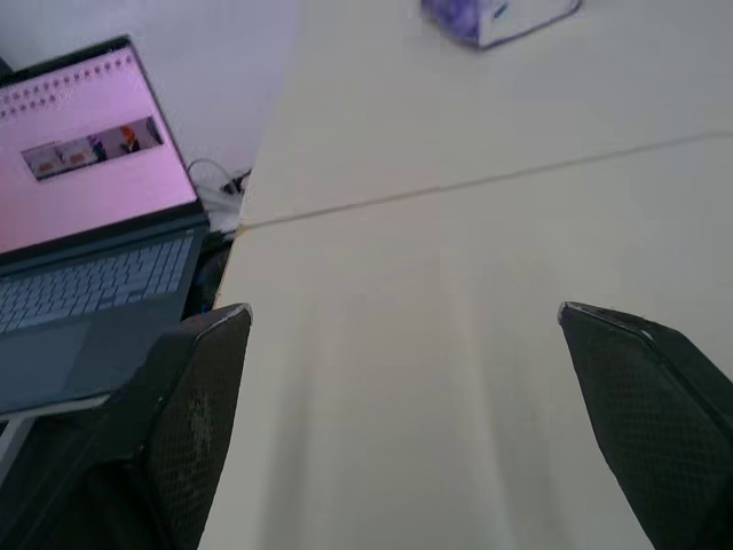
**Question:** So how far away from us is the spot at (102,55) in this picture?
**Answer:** Roughly 515 millimetres

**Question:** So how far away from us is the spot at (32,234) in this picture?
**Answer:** Roughly 656 millimetres

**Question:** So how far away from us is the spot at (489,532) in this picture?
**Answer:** Roughly 156 millimetres

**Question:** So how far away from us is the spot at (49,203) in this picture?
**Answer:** Roughly 630 millimetres

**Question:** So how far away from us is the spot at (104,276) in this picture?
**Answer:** Roughly 612 millimetres

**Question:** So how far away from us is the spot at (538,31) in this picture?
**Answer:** Roughly 420 millimetres

